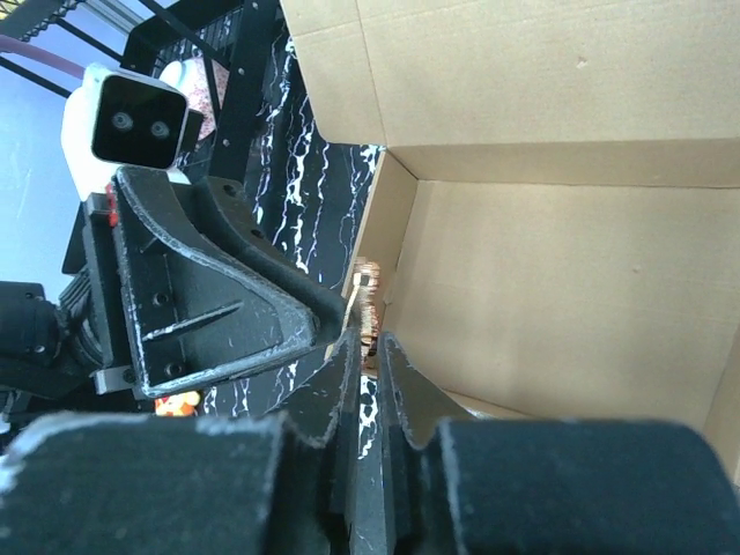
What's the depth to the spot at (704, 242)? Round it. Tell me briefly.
Depth: 29 centimetres.

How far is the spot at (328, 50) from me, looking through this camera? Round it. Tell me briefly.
Around 34 centimetres.

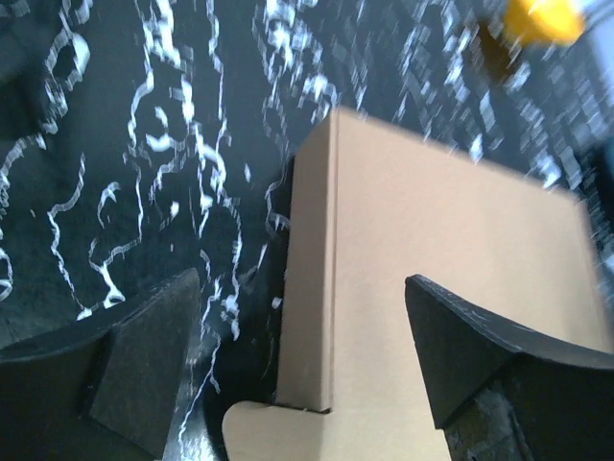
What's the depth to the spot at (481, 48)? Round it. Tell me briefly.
Depth: 47 centimetres.

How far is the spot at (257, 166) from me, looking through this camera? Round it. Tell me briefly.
Around 28 centimetres.

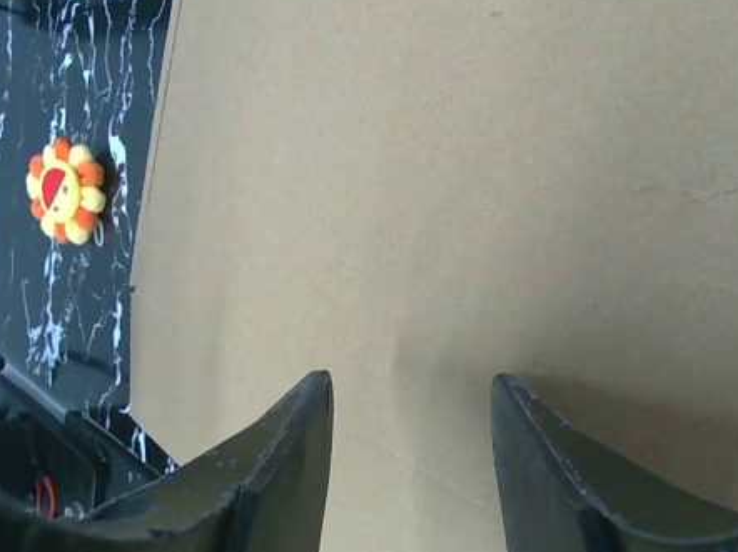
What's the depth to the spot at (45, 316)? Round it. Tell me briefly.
Depth: 49 centimetres.

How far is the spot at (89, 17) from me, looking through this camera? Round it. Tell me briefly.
Around 45 centimetres.

